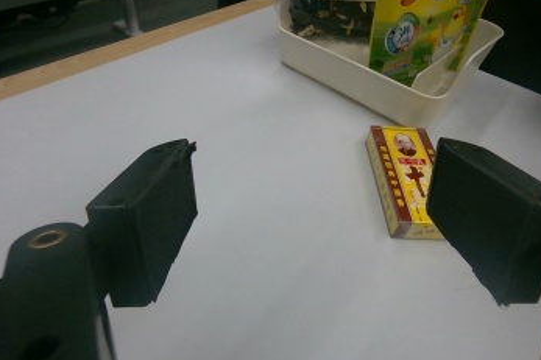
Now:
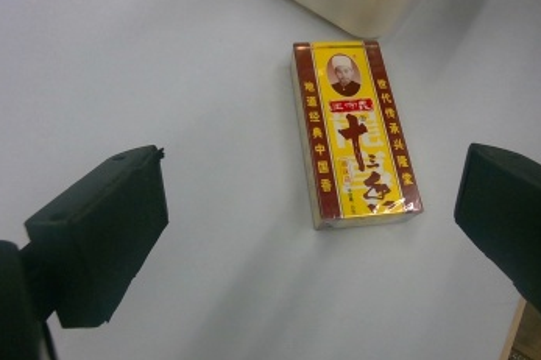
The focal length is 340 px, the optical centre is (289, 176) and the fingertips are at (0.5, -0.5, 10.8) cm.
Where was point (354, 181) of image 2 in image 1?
[418, 202]
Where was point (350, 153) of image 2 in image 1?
[414, 187]
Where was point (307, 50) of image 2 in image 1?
[380, 130]
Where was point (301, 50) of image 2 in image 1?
[376, 129]
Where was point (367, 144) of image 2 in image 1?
[425, 183]
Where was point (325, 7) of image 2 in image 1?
[387, 108]
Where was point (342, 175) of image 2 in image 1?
[410, 198]
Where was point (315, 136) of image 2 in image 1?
[390, 175]
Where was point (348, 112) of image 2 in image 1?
[410, 165]
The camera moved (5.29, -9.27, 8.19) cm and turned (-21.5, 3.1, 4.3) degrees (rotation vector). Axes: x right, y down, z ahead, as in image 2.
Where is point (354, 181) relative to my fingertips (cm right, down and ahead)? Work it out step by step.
In image 1: (418, 202)
Lens distortion: small
With the camera's turn undone = (418, 202) rotated by (21.5, -3.1, -4.3) degrees = (400, 62)
Disparity in y = 62 - 181 = -119 px
Pixels from centre = 62 - 176 = -114 px
Depth = (focal length * move down - pixels from centre * move ahead) / disparity = (340 * (-9.27) - (-114) * 8.19) / (-119) = (-3151.8 - (-933.66)) / (-119) = -2218.14 / (-119) = 18.6 cm
Right of the camera = (x - centre x) * depth / focal length = (354 - 289) * 18.6 / 340 = 3.6 cm
Down from the camera = (y - centre y) * depth / focal length = (181 - 176) * 18.6 / 340 = 0.3 cm
Offset = (right, down, depth) - fingertips = (3.6, 0.3, 18.6) - (0.5, -0.5, 10.8) = (3.1, 0.8, 7.8) cm
Is that point where the fingertips would close? no
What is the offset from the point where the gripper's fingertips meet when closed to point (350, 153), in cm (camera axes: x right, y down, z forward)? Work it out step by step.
In image 1: (414, 187)
Lens distortion: small
With the camera's turn undone = (414, 187) rotated by (21.5, -3.1, -4.3) degrees = (396, 46)
Disparity in y = 46 - 153 = -107 px
Pixels from centre = 46 - 176 = -130 px
Depth = (focal length * move down - pixels from centre * move ahead) / disparity = (340 * (-9.27) - (-130) * 8.19) / (-107) = (-3151.8 - (-1064.7)) / (-107) = -2087.1 / (-107) = 19.5 cm
Right of the camera = (x - centre x) * depth / focal length = (350 - 289) * 19.5 / 340 = 3.5 cm
Down from the camera = (y - centre y) * depth / focal length = (153 - 176) * 19.5 / 340 = -1.3 cm
Offset = (right, down, depth) - fingertips = (3.5, -1.3, 19.5) - (0.5, -0.5, 10.8) = (3.0, -0.8, 8.7) cm
Is that point where the fingertips would close? no
